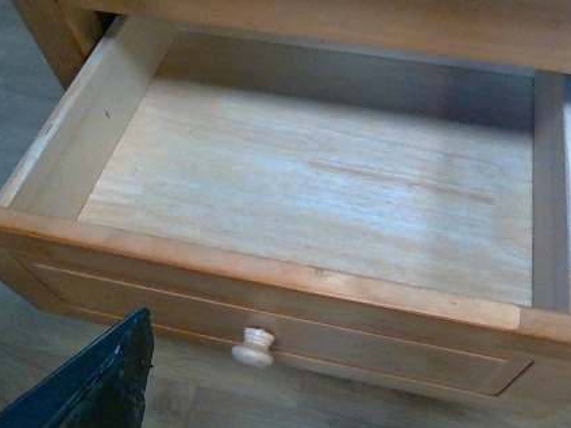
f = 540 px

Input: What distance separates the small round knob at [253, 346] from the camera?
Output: about 30.7 centimeters
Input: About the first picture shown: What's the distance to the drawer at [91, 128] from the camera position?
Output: about 40.1 centimeters
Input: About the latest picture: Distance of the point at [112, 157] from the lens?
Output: about 43.8 centimeters
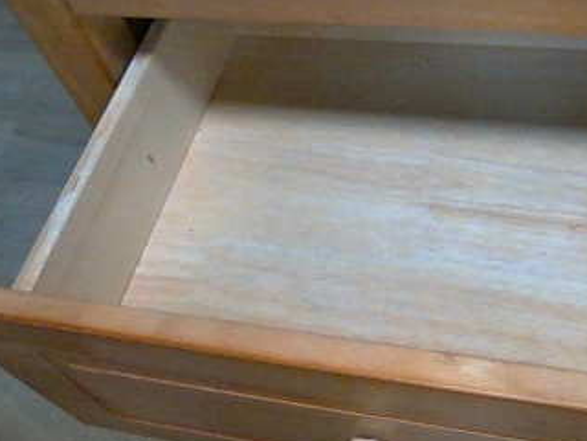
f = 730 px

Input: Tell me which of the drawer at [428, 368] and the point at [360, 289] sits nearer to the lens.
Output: the drawer at [428, 368]
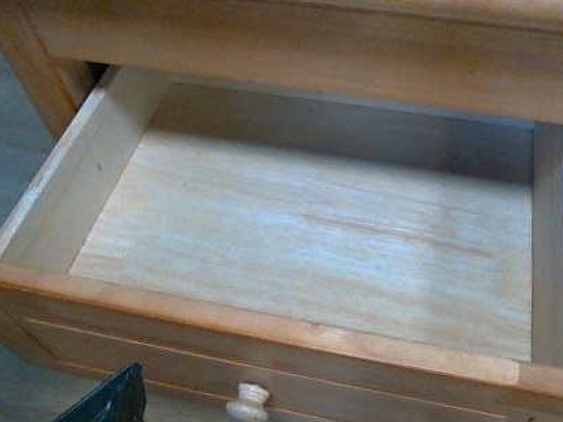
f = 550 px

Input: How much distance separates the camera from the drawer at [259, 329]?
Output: about 25.2 centimeters
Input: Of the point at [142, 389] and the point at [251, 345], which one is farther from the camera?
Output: the point at [251, 345]
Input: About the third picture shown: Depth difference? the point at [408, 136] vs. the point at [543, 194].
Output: about 8.2 centimeters
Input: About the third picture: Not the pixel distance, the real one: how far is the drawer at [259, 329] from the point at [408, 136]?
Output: about 27.6 centimeters
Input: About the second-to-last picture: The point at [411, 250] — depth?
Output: about 39.6 centimeters
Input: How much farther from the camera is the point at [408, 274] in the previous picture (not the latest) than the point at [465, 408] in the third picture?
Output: 13.3 centimeters
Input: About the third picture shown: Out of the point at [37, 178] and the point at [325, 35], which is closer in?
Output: the point at [325, 35]
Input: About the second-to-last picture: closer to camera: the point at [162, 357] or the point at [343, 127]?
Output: the point at [162, 357]
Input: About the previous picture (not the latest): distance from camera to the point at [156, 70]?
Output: about 42.7 centimeters
